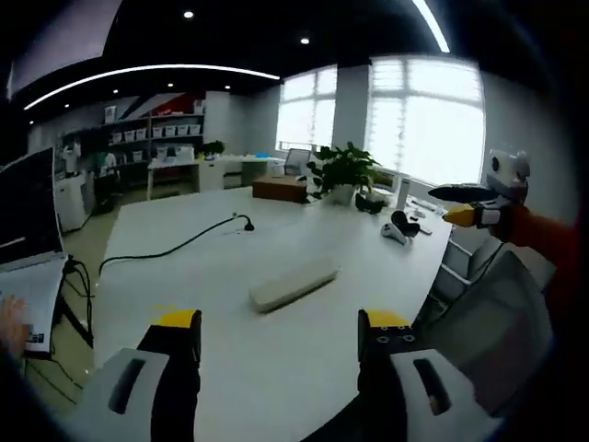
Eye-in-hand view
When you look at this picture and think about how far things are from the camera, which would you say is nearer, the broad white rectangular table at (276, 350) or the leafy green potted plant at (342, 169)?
The broad white rectangular table
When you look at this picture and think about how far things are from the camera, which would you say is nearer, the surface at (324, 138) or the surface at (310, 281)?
The surface at (310, 281)
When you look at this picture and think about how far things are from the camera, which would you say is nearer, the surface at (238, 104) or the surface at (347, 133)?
The surface at (347, 133)
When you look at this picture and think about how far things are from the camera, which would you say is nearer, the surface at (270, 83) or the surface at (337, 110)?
The surface at (337, 110)
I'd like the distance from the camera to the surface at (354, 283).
Around 0.5m
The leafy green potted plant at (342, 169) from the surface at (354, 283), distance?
Around 0.8m
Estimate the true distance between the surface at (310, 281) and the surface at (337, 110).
Around 3.3m
